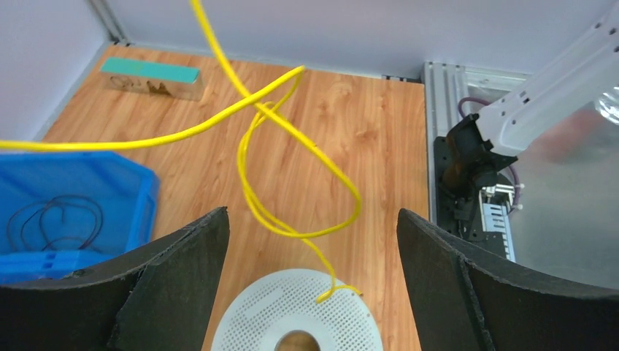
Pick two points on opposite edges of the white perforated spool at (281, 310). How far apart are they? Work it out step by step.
True size ≈ 17.4 cm
Endpoints: (226, 310), (368, 310)
Size in pixels = 368 - 226 = 142 px
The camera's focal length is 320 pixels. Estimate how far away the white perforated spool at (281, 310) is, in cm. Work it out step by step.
Depth = focal length · true size / size in pixels = 320 · 17.4 / 142 = 39.2 cm
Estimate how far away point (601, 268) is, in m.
0.484
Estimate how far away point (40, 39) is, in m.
0.579
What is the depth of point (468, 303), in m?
0.081
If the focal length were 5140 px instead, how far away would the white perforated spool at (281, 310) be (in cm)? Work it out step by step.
Depth = focal length · true size / size in pixels = 5140 · 17.4 / 142 = 629.8 cm
